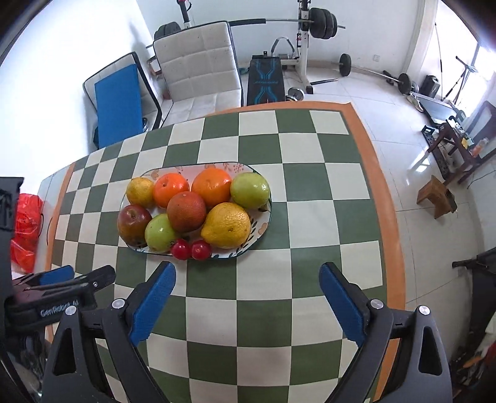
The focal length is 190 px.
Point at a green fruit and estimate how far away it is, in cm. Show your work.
Location: (250, 191)
Endpoints: (230, 190), (269, 190)
Apparent span = 269 - 230 = 39 px
Real span ≈ 5.3 cm
Depth = focal length × real span / apparent span = 190 × 5.3 / 39 = 25.8 cm
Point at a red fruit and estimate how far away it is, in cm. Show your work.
Location: (200, 249)
Endpoints: (201, 239), (201, 260)
Apparent span = 260 - 239 = 21 px
Real span ≈ 2.7 cm
Depth = focal length × real span / apparent span = 190 × 2.7 / 21 = 24.4 cm
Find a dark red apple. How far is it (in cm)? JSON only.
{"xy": [133, 219], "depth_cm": 25.3}
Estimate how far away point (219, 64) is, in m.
0.744
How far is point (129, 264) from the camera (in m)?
0.292
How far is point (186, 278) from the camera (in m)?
0.275
